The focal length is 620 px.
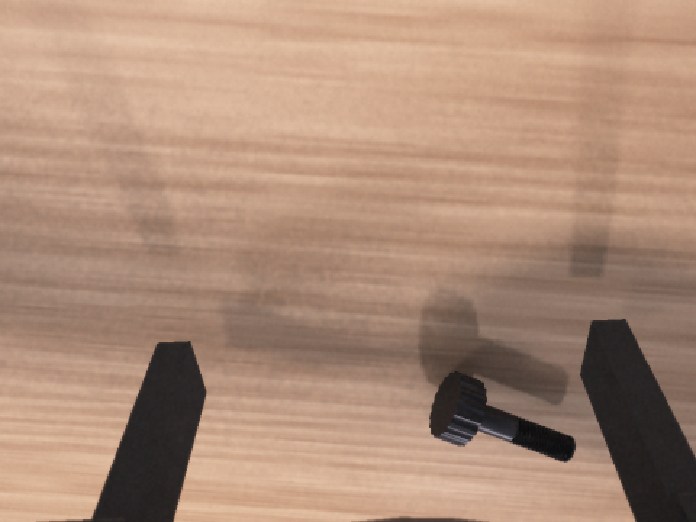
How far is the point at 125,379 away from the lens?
0.19 m

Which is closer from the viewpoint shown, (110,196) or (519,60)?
(519,60)

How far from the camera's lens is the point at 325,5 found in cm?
12.9

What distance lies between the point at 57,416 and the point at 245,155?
11.4cm

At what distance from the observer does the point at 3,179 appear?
0.513ft

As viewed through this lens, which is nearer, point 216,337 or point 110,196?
point 110,196

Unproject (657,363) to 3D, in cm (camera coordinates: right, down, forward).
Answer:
(8.7, 2.9, 17.1)

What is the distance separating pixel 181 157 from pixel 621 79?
101mm

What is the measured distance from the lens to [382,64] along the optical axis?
134mm

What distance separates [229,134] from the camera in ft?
0.48

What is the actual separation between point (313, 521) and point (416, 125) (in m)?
0.15

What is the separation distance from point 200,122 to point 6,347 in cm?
9.7

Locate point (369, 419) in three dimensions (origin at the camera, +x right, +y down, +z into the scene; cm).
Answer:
(0.7, 4.9, 19.1)

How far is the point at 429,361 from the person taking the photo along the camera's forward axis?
0.18 metres

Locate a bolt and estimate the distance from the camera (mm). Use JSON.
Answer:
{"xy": [471, 415], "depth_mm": 164}

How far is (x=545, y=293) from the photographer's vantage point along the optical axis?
0.16 meters

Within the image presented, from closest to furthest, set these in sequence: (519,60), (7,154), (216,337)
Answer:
(519,60) → (7,154) → (216,337)

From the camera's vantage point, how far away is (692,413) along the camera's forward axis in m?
0.18
